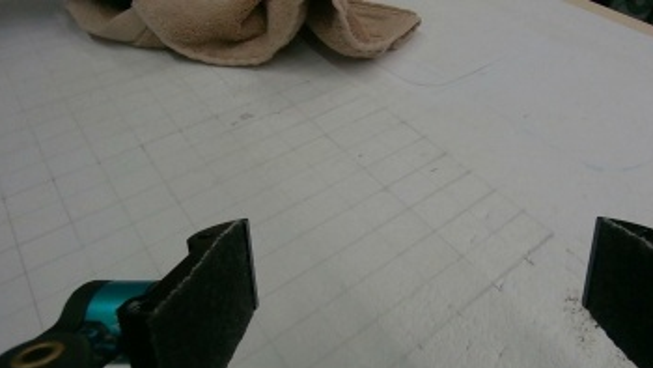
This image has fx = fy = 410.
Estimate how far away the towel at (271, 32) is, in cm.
31.7
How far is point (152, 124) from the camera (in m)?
0.25
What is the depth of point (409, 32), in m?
0.33
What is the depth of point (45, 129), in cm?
24.7
